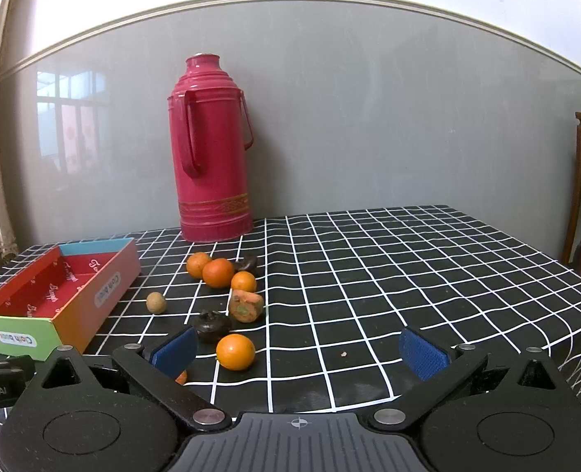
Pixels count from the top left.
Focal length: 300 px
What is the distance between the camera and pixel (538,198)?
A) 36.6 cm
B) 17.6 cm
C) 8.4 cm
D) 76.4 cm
D
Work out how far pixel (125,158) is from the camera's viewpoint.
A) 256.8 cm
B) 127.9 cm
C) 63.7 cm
C
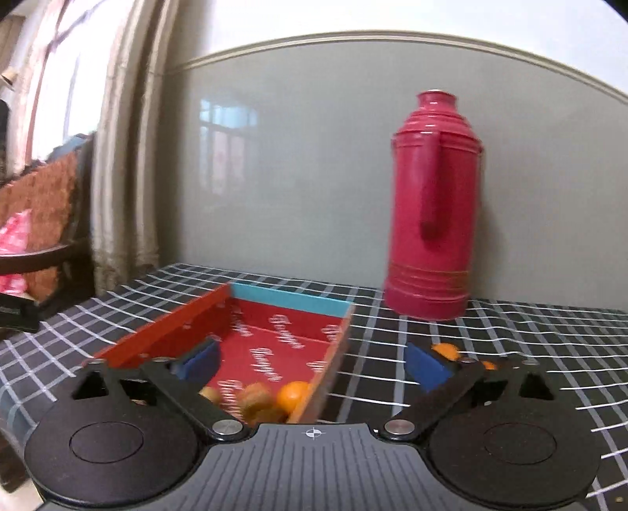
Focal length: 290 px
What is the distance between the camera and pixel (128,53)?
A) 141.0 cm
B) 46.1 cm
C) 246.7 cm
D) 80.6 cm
B
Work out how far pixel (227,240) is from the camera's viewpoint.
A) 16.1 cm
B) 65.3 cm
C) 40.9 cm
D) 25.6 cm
B
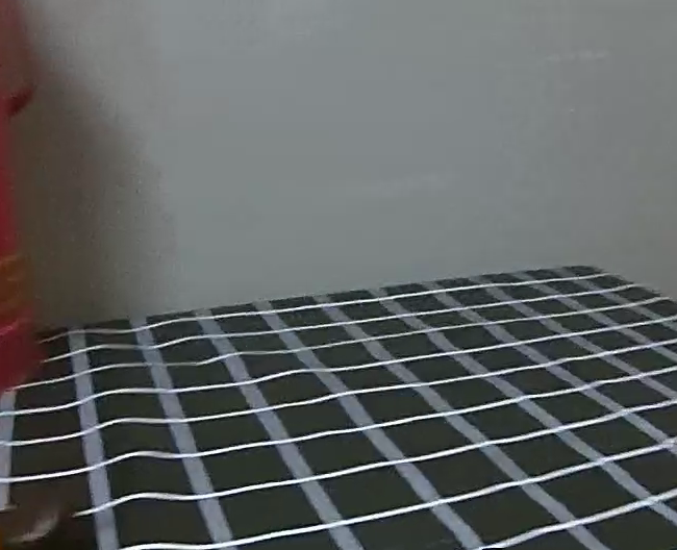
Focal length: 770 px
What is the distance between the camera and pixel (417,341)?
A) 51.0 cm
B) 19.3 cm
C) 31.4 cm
A
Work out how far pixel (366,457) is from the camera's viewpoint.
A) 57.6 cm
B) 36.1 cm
B
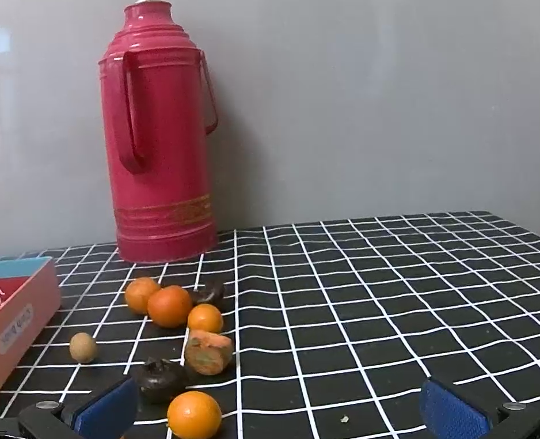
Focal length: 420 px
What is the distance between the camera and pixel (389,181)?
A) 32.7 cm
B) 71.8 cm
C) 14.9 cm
B
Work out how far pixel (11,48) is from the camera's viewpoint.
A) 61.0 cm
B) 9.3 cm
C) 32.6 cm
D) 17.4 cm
A
